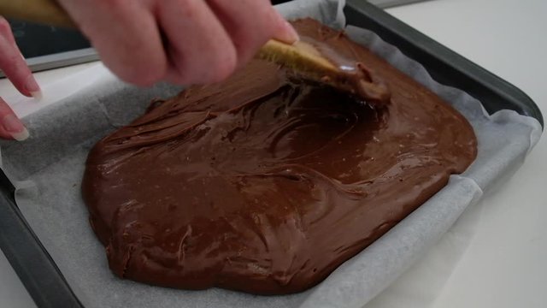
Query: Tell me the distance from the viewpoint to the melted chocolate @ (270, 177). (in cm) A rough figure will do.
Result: Around 51 cm
